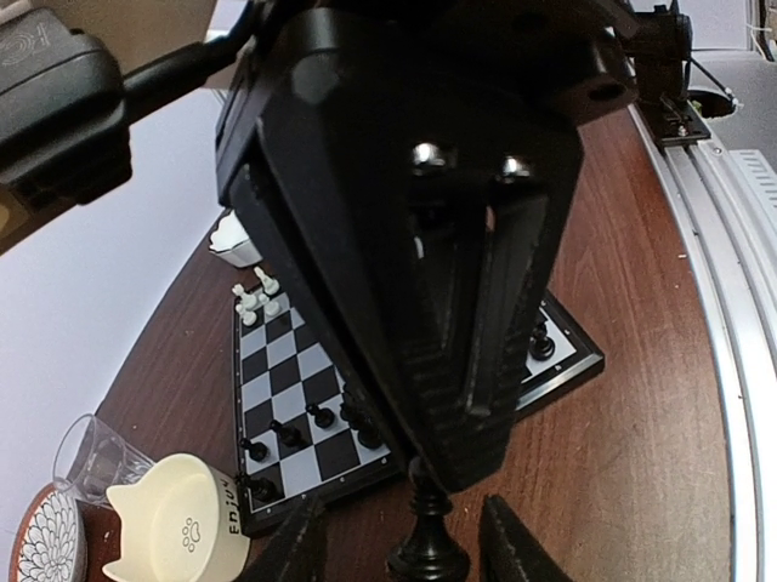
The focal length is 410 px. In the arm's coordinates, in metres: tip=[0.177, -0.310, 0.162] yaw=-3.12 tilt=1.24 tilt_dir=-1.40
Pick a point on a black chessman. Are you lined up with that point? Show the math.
Black chessman: at (257, 449)
Where the gripper would land, going straight down: (508, 572)
Offset right in the picture ≈ -0.175 m
Offset up in the picture ≈ 0.095 m
Picture right, in the arm's axes = (cos(yaw), sin(yaw)) = (cos(-3.12), sin(-3.12)) = (-1.000, -0.022)
Picture up, in the arm's axes = (-sin(yaw), cos(yaw)) = (0.022, -1.000)
Move = offset right × picture right + offset up × picture up = -0.175 × (-1.000, -0.022) + 0.095 × (0.022, -1.000) = (0.177, -0.091) m
New position = tip + move = (0.177, -0.310) + (0.177, -0.091) = (0.354, -0.401) m
Distance to move = √(0.177² + (-0.091)²) = 0.199 m
Lined up (within 0.02 m)? 0.199 ≥ 0.02, so no
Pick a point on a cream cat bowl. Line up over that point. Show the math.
Cream cat bowl: at (179, 514)
Where the gripper would land, going straight down: (508, 572)
Offset right in the picture ≈ -0.271 m
Offset up in the picture ≈ 0.043 m
Picture right, in the arm's axes = (cos(yaw), sin(yaw)) = (cos(-3.12), sin(-3.12)) = (-1.000, -0.022)
Picture up, in the arm's axes = (-sin(yaw), cos(yaw)) = (0.022, -1.000)
Move = offset right × picture right + offset up × picture up = -0.271 × (-1.000, -0.022) + 0.043 × (0.022, -1.000) = (0.272, -0.037) m
New position = tip + move = (0.177, -0.310) + (0.272, -0.037) = (0.449, -0.347) m
Distance to move = √(0.272² + (-0.037)²) = 0.275 m
Lined up before moving (within 0.02 m)? 0.275 ≥ 0.02, so no
